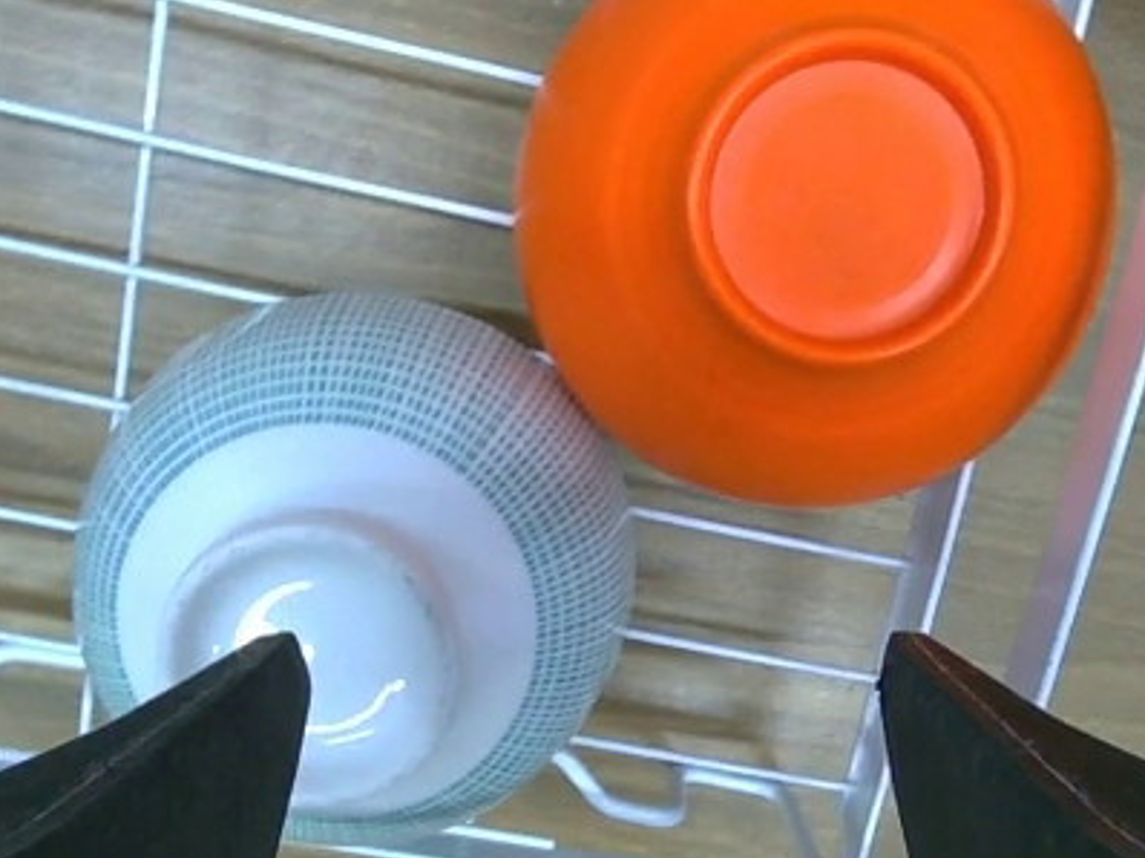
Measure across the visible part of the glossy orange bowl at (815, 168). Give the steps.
Actual size: about 10.2 cm
Edges: (519, 201), (1111, 201)
Size in the image = 1111 - 519 = 592 px
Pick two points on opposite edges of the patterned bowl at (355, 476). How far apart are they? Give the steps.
Actual size: about 9.9 cm
Edges: (135, 403), (584, 714)
Size in the image = sqrt((584 - 135)^2 + (714 - 403)^2) = 546 px
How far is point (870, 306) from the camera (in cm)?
17.1
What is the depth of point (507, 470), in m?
0.201
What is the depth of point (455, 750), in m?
0.201
